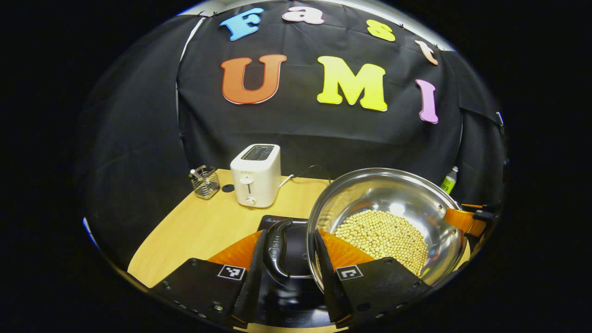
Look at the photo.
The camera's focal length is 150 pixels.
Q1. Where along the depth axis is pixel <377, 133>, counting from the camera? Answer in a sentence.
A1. I'd say 59.4 centimeters.

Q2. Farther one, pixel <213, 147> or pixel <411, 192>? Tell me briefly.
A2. Pixel <213, 147>.

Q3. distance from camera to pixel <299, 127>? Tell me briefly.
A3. Close to 63.2 centimeters.

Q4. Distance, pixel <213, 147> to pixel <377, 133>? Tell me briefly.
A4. Around 79.6 centimeters.

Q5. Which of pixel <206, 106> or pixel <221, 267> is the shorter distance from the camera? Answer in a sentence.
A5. That's pixel <221, 267>.

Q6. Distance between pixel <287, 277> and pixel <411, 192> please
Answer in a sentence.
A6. It's about 25.0 centimeters.

